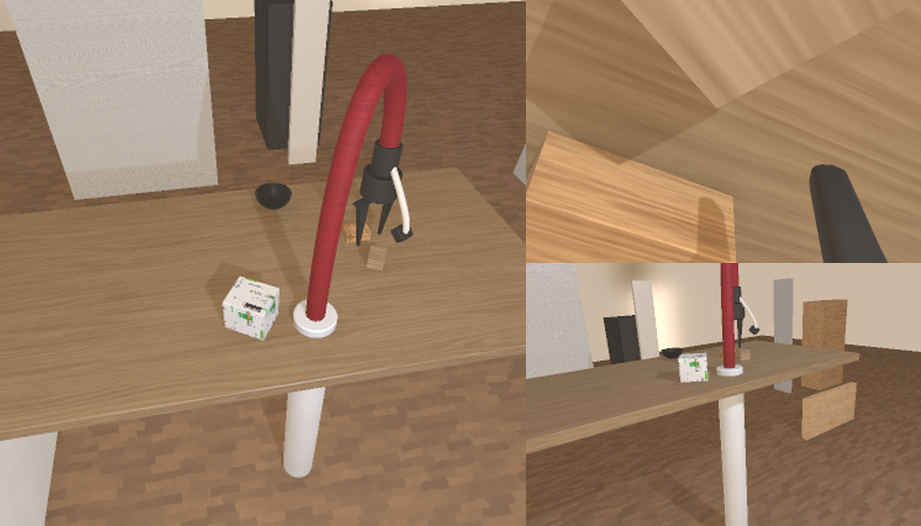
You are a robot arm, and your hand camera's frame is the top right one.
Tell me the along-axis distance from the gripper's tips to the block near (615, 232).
0.9 centimetres
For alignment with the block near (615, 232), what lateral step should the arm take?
Left 1.3 centimetres
